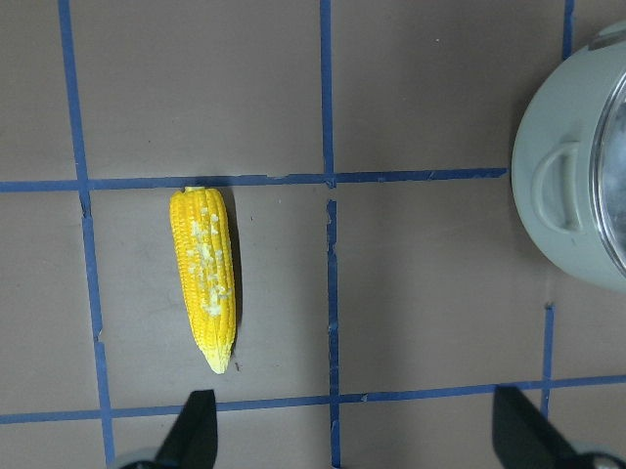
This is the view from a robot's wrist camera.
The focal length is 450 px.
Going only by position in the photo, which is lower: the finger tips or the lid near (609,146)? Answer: The finger tips.
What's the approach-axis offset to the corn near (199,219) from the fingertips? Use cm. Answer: 24.7 centimeters.
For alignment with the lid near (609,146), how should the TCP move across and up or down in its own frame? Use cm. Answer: 20.6 centimeters right, 10.4 centimeters up.
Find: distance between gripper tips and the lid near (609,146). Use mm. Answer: 300 millimeters.
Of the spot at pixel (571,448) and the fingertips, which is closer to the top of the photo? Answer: The fingertips.
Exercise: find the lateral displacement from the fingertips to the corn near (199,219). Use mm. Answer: 118 millimeters left.
